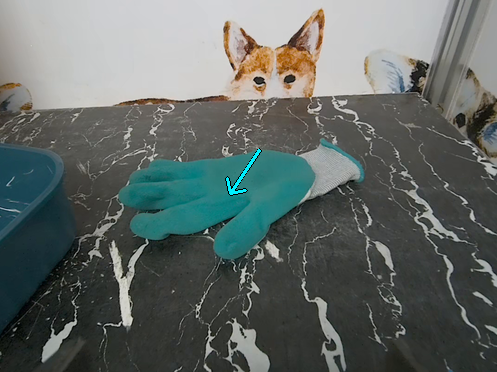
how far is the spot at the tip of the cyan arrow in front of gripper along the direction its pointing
Roughly 0.184 metres.
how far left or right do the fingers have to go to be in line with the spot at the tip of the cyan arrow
Left by 0.010 metres.
